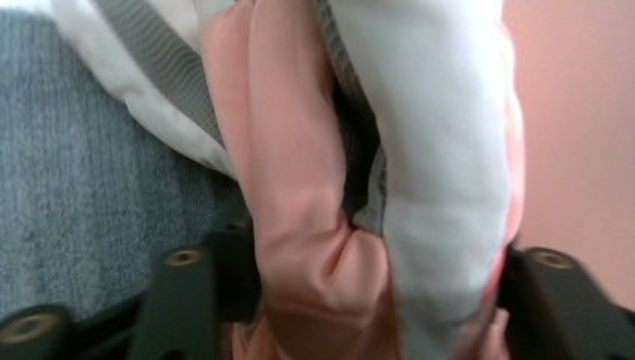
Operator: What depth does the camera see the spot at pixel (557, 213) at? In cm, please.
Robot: ~23.5 cm.
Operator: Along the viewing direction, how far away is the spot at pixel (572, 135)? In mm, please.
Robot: ~257 mm.
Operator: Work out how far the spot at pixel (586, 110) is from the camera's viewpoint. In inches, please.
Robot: ~10.7 in.
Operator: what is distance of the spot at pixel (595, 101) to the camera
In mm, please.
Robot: ~280 mm.
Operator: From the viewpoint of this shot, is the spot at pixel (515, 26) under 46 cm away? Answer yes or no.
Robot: Yes.
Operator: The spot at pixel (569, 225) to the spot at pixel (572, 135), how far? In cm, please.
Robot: ~7.4 cm.
